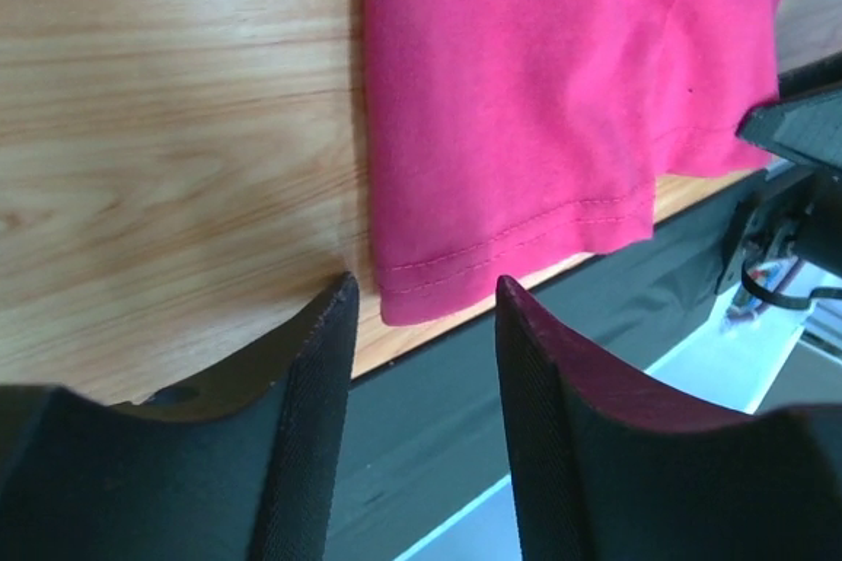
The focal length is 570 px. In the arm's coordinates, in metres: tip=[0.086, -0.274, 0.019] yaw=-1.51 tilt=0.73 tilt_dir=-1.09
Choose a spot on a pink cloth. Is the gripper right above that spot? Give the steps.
Pink cloth: at (571, 13)
Spot straight below the gripper: (423, 293)
Offset right in the image: about 0.046 m
Offset up in the image: about 0.064 m
Image right, in the arm's axes = (cos(yaw), sin(yaw)) = (cos(-1.51), sin(-1.51)) = (0.061, -0.998)
Image up, in the arm's axes = (-sin(yaw), cos(yaw)) = (0.998, 0.061)
Move = offset right * image right + offset up * image up = 0.046 * (0.061, -0.998) + 0.064 * (0.998, 0.061) = (0.067, -0.042) m
Target = tip + move = (0.086, -0.274) + (0.067, -0.042) = (0.153, -0.316) m
Length of the move = sqrt(0.067^2 + (-0.042)^2) = 0.079 m
Lined up (within 0.02 m)? 0.079 >= 0.02, so no
